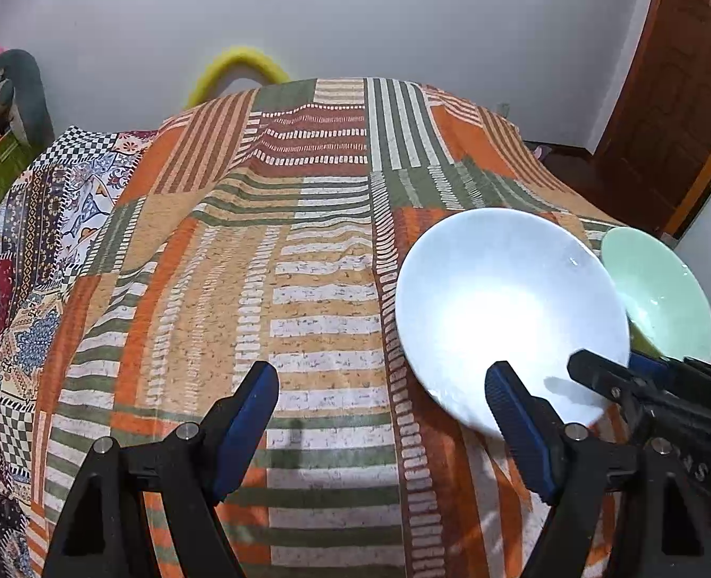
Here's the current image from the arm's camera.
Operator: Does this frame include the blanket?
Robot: Yes.
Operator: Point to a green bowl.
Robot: [658, 297]
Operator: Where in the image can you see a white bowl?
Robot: [510, 308]
